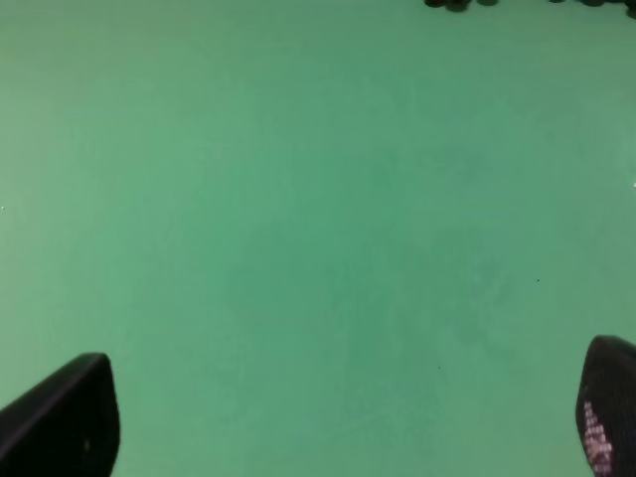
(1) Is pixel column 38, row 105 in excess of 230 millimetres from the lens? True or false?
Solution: true
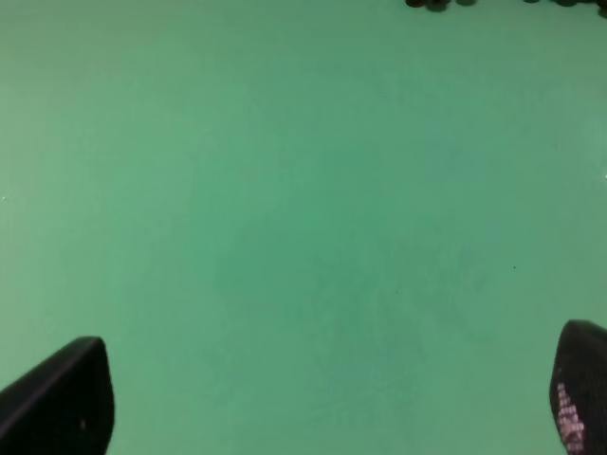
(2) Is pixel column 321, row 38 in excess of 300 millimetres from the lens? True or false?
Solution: true
